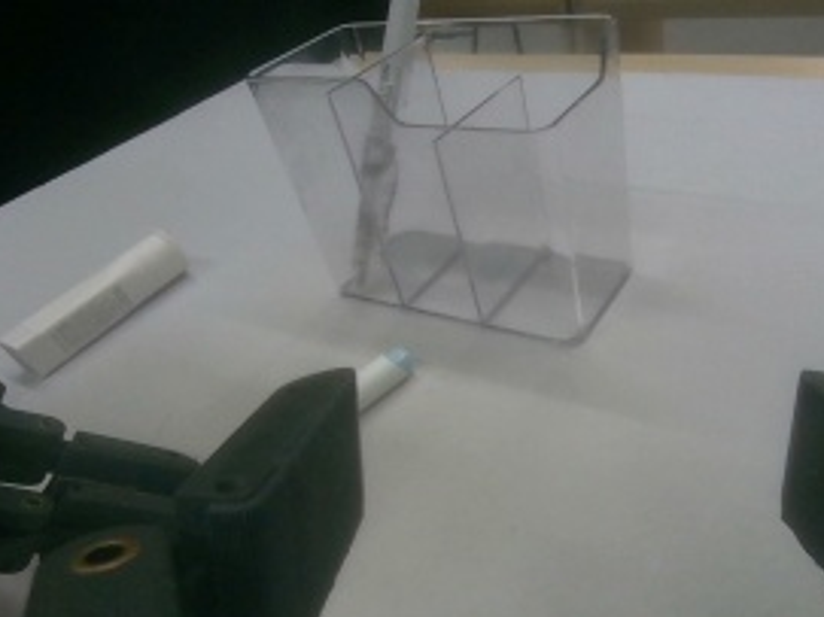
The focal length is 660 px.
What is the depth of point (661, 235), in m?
0.304
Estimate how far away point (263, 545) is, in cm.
6.7
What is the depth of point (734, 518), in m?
0.190
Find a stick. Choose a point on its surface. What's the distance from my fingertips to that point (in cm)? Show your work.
Where the fingertips would meet: pixel (565, 403), depth ≈ 11.2 cm
Stick: pixel (95, 302), depth ≈ 31.5 cm
Forward = object depth - fingertip depth = 31.5 - 11.2 = 20.3 cm
Right of the fingertips ≈ -20.9 cm
Down from the fingertips ≈ -3.6 cm
Straight-line distance = sqrt(forward^2 + right^2 + down^2) = sqrt(20.3^2 + (-20.9)^2 + (-3.6)^2) = 29.4 cm
